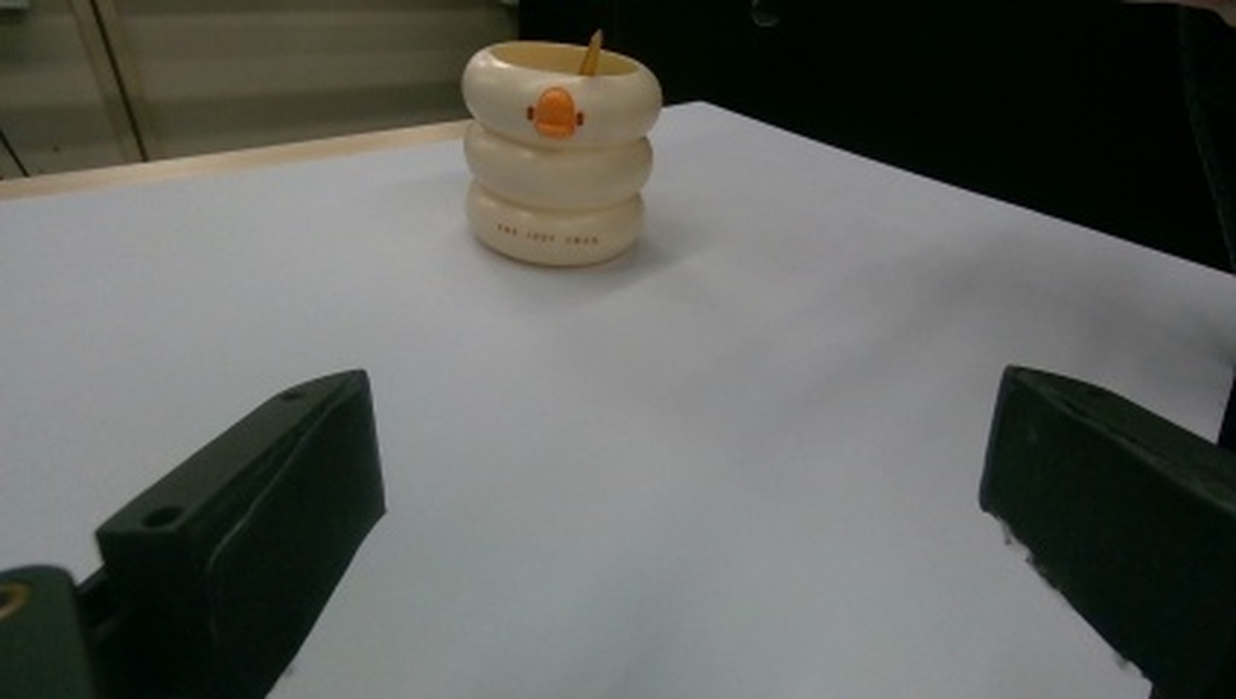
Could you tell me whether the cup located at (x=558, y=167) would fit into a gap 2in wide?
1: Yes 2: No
2
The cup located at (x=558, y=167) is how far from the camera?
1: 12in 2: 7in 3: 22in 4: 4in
1
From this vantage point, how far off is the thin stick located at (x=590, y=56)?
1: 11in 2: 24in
1
